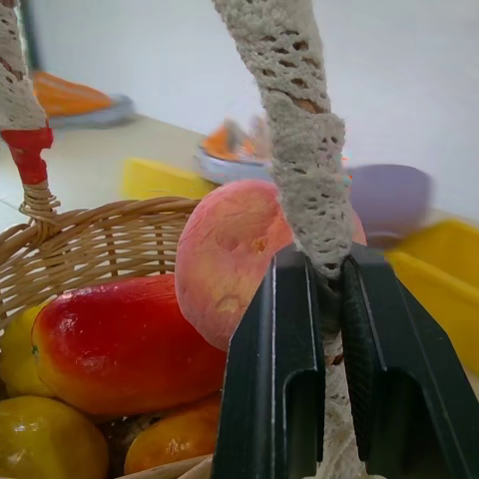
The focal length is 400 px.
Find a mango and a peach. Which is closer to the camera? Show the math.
Mango: pixel (116, 346), depth ≈ 18.2 cm
Peach: pixel (234, 234), depth ≈ 13.1 cm
Depths: 13.1 < 18.2
Closer to the camera: peach
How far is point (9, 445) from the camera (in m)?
0.167
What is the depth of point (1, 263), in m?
0.207
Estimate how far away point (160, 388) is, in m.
0.185
